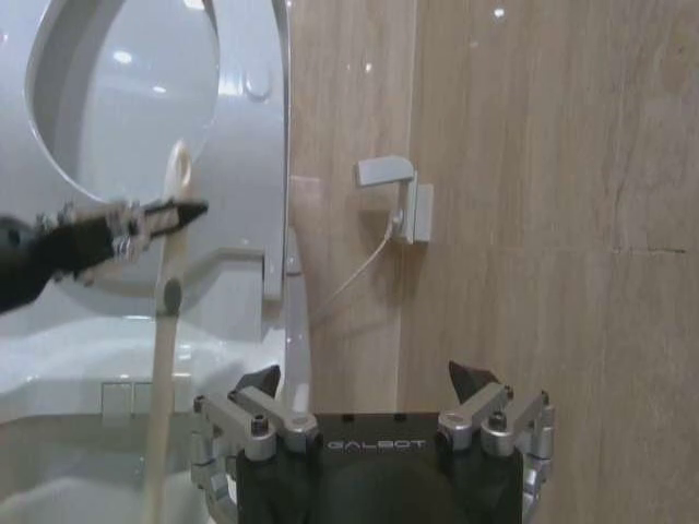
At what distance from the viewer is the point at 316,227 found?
2.757ft

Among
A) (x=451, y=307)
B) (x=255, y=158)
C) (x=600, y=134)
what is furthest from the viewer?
(x=451, y=307)

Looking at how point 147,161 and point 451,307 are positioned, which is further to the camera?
point 451,307

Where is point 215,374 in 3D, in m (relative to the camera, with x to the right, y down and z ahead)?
(-0.162, 0.094, 0.412)

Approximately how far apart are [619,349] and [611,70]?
0.643 feet

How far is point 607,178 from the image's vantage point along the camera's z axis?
331mm

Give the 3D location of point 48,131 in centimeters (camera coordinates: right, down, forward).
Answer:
(-38.7, -12.9, 44.4)

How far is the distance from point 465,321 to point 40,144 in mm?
572

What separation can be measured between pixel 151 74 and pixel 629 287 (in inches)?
23.25

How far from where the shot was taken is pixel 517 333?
43.9 cm

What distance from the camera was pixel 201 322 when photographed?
1.468 feet

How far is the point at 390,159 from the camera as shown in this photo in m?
0.730

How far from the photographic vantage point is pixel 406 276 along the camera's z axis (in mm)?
826

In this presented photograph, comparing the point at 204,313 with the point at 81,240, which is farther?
the point at 204,313

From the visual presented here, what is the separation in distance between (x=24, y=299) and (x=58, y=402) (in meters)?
0.205

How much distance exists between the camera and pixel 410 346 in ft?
2.564

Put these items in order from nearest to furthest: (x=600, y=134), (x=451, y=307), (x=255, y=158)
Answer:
1. (x=600, y=134)
2. (x=255, y=158)
3. (x=451, y=307)

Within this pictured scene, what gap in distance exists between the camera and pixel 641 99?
30.3 centimetres

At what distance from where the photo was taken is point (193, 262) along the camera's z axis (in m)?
0.436

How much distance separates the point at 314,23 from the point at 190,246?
1.873 ft

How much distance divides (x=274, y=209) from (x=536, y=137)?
32.7 cm

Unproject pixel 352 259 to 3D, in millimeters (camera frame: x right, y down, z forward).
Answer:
(-5, -16, 857)
